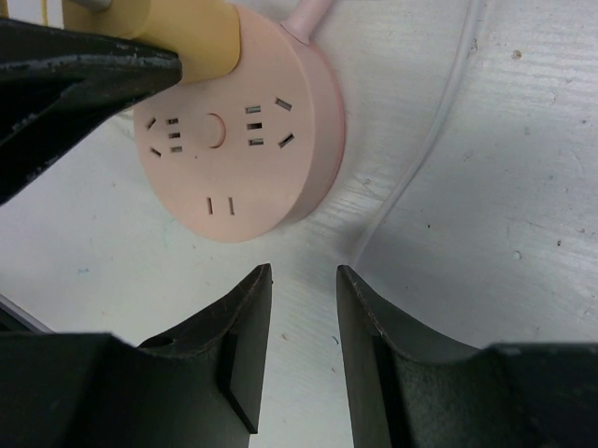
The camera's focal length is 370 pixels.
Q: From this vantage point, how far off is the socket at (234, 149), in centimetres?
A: about 15.4 centimetres
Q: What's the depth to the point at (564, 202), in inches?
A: about 5.0 inches
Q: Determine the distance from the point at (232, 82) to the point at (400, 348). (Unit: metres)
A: about 0.123 metres
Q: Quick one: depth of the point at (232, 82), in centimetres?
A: about 14.7 centimetres
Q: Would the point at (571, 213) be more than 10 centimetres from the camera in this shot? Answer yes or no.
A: yes
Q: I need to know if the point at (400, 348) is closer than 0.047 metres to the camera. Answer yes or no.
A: no
